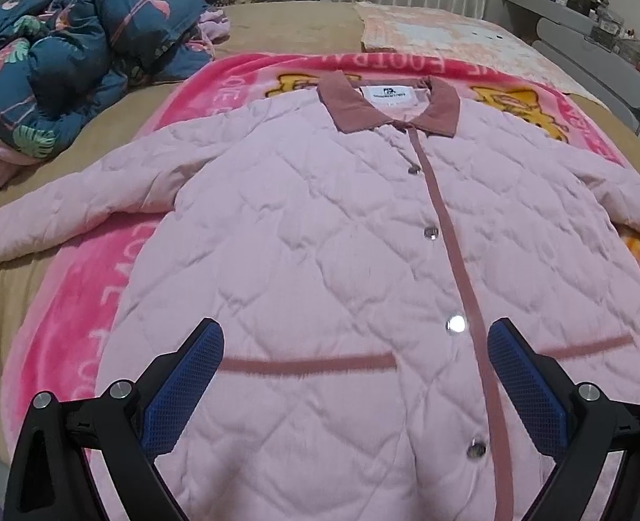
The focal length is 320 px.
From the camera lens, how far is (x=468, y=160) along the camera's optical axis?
0.371 meters

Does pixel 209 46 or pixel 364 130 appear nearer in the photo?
pixel 364 130

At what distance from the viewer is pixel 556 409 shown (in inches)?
2.27

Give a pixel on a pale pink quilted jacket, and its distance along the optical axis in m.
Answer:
(333,268), 0.269 m

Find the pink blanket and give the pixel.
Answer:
[65,336]

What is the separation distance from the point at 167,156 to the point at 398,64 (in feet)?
1.631

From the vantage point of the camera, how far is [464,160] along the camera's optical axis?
0.373 meters

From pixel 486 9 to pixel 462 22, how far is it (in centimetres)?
151.3

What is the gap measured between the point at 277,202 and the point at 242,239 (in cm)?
5.9

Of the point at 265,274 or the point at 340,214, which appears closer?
the point at 265,274

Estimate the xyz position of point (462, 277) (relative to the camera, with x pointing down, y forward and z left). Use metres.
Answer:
(0.016, 0.261, -0.122)

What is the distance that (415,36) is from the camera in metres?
0.827

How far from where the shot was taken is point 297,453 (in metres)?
0.173

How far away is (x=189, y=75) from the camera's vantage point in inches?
24.83

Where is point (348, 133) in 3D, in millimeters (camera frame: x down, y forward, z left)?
(-167, 404, -36)

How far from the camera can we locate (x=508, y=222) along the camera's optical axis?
301 millimetres

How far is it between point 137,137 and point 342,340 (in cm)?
52.0

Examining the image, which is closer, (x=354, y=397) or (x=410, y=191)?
(x=354, y=397)

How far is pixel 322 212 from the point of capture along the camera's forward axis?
1.030 feet

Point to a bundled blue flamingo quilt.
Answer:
(50, 68)
